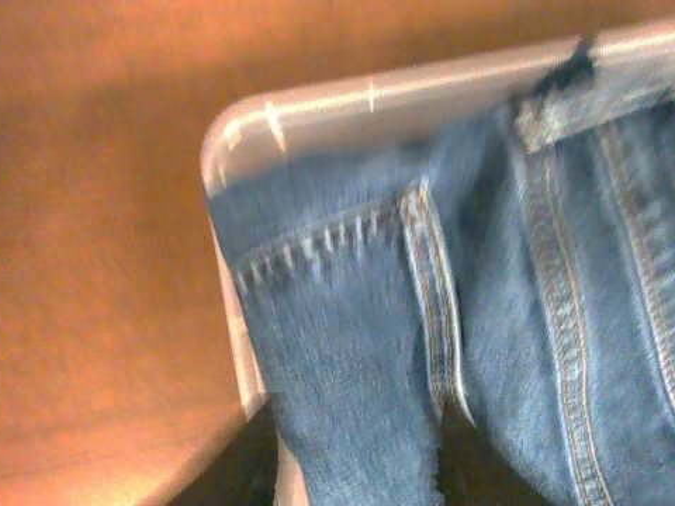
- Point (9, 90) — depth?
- 0.354 meters
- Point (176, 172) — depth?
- 0.338 meters
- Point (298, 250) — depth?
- 0.186 meters
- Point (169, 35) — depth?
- 0.350 meters
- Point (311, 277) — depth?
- 0.186 meters
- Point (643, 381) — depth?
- 0.178 meters
